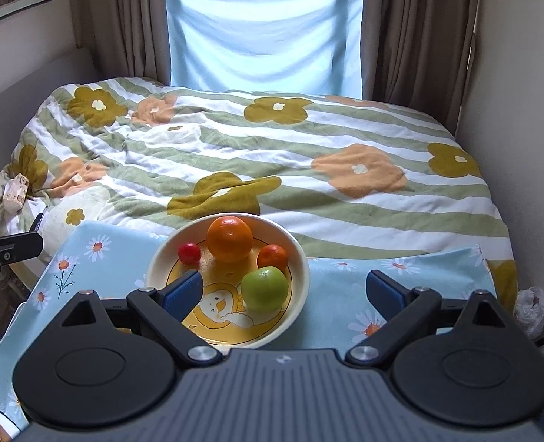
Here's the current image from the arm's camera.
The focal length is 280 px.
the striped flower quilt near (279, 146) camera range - 891mm.
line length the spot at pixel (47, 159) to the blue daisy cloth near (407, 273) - 1213mm.
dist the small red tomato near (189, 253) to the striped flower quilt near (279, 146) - 630mm.
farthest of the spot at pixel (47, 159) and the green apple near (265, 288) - The spot at pixel (47, 159).
